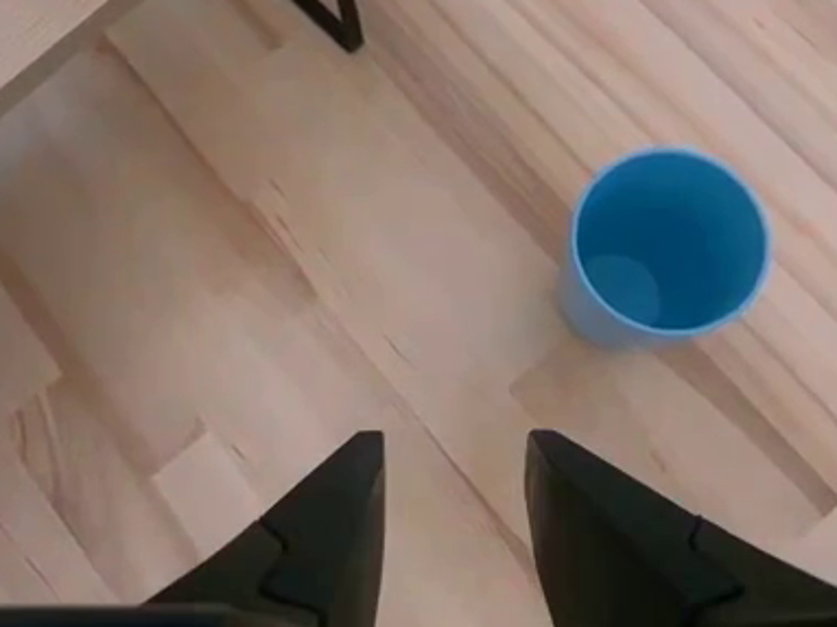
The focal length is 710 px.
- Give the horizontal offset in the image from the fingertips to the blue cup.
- Right: 129 mm.
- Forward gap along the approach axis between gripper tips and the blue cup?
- Around 266 mm.
